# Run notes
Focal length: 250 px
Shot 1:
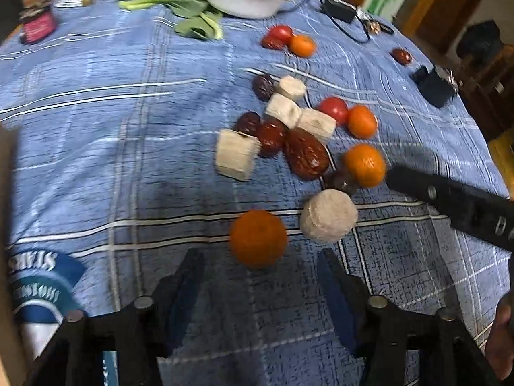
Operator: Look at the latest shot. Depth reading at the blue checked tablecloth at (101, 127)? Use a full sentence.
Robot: As far as I can tell, the blue checked tablecloth at (101, 127) is 6.7 in from the camera.
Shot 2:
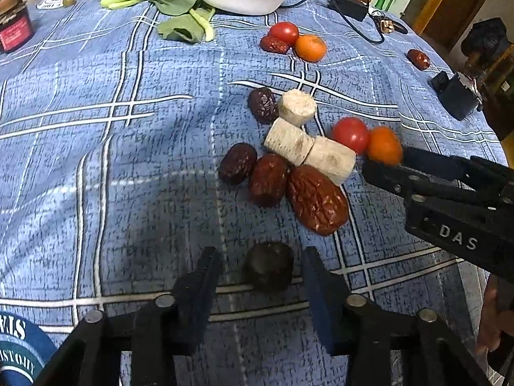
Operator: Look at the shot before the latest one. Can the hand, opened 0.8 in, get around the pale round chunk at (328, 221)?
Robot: no
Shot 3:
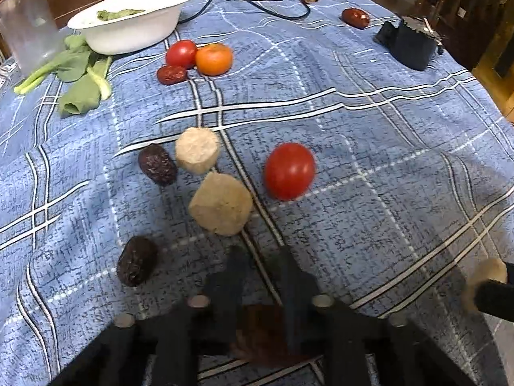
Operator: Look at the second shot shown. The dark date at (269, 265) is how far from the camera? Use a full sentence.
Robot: The dark date at (269, 265) lies at roughly 4.6 in from the camera.
